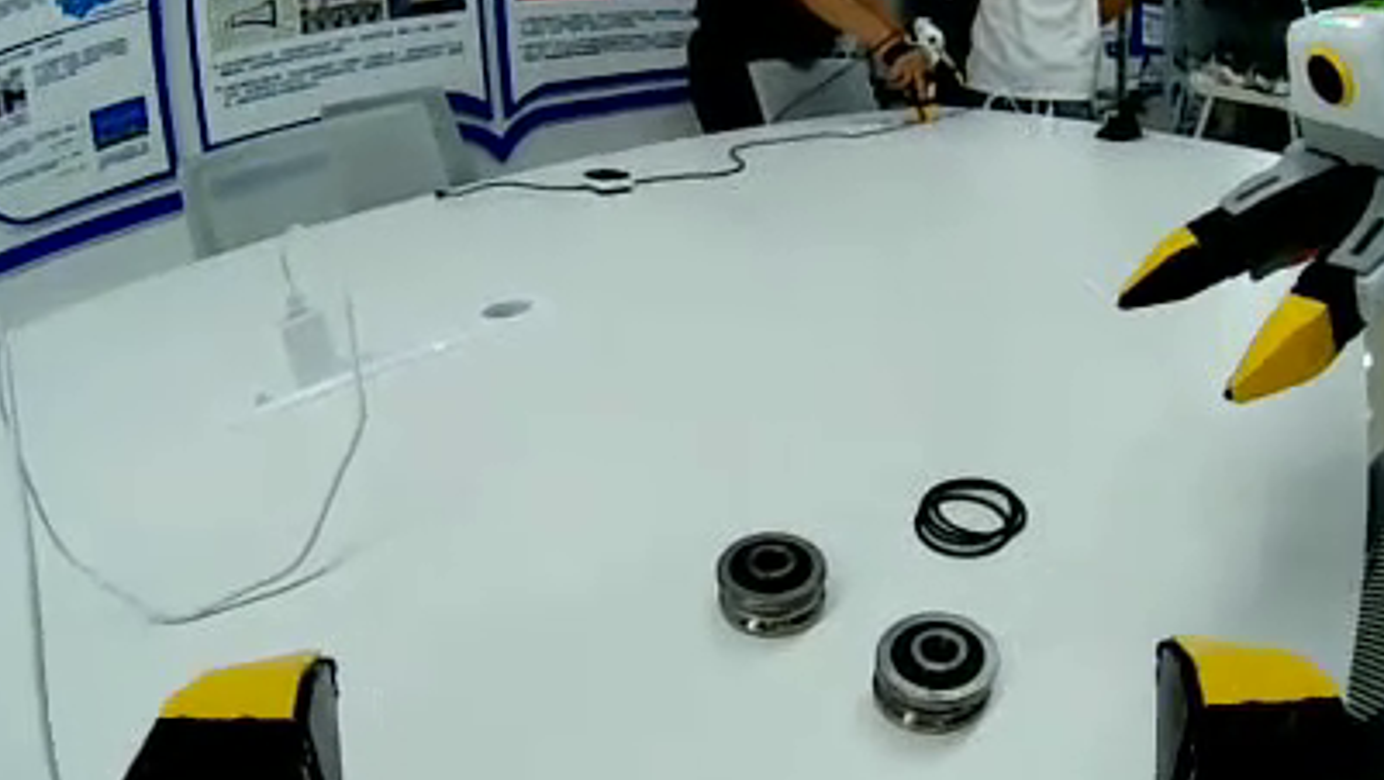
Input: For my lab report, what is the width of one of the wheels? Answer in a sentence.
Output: My estimate is 0.039 metres.
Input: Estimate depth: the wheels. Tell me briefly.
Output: Approximately 0.255 metres.
